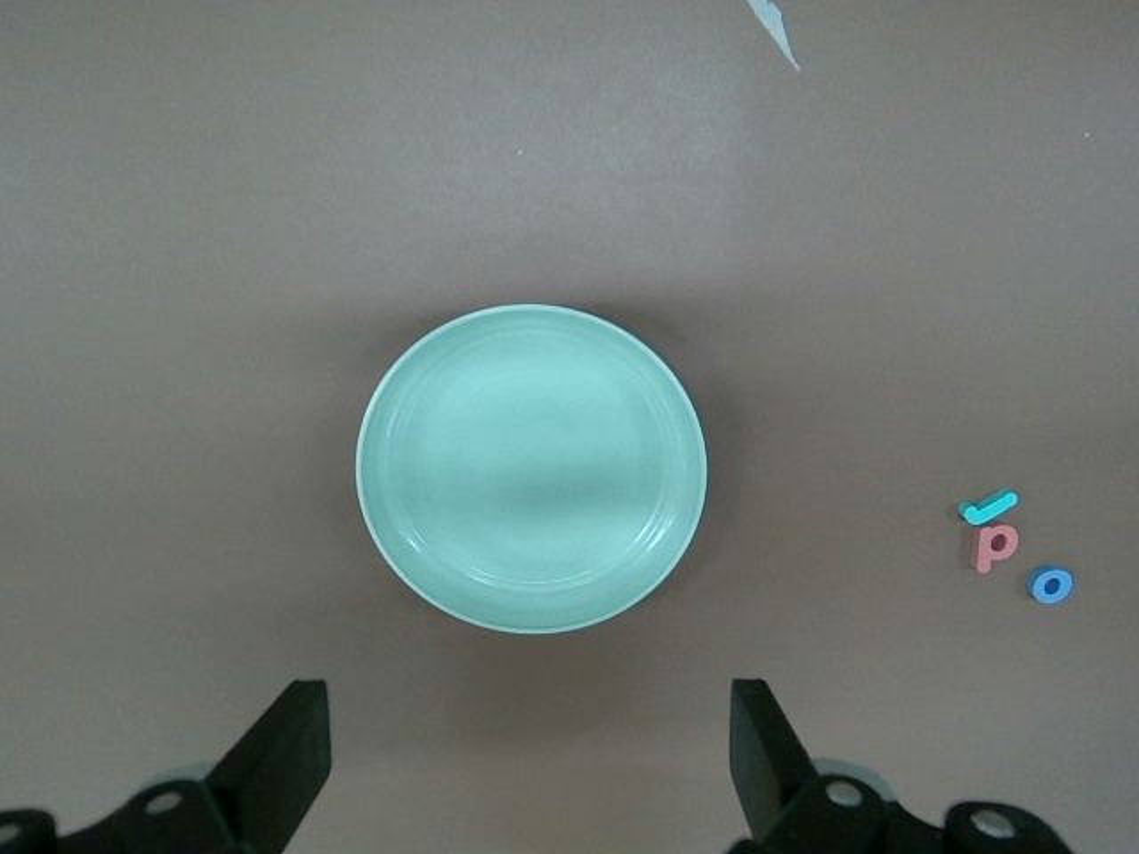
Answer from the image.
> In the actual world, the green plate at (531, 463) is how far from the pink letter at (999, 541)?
About 29.9 cm apart.
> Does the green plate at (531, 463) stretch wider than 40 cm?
No
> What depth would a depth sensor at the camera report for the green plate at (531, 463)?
Close to 40.9 cm.
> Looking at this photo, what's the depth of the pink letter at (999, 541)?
I'd say 43.2 cm.
